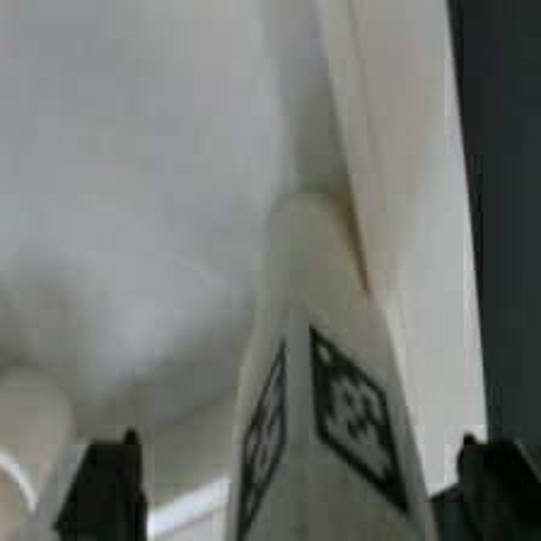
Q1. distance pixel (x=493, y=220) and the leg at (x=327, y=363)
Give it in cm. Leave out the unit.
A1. 8.5

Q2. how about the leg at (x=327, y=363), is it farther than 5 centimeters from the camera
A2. Yep.

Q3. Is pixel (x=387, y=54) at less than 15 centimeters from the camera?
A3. Yep.

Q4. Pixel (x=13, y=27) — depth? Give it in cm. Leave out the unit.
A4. 11.4

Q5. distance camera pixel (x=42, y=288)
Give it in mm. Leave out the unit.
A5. 136

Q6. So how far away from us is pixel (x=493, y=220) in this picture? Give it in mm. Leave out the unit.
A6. 130

